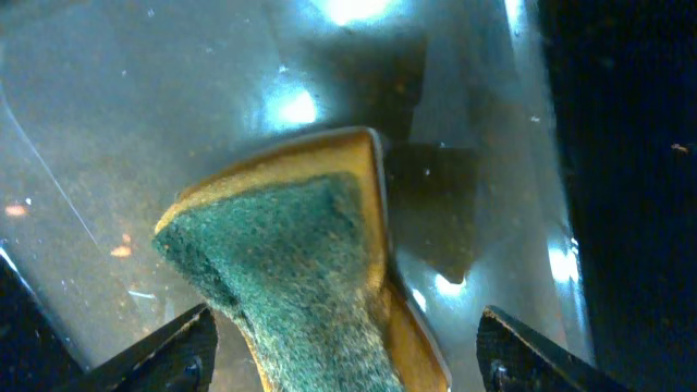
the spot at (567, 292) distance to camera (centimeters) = 10.9
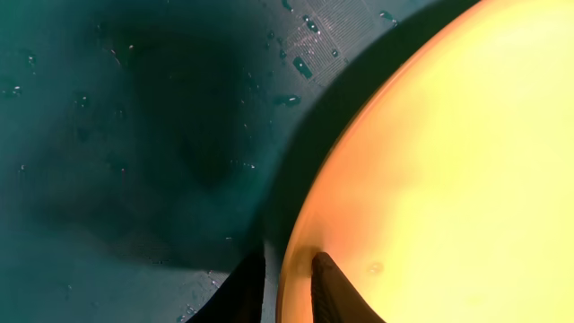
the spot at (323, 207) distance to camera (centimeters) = 9.2
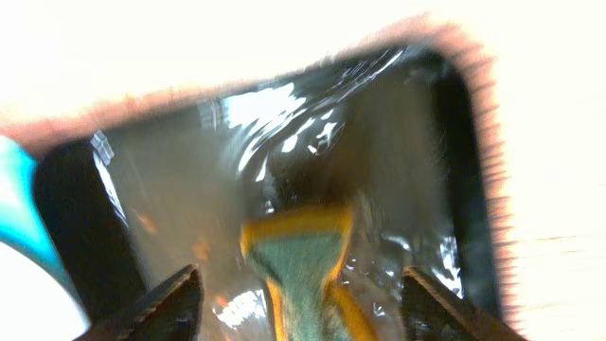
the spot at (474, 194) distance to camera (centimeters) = 15.9
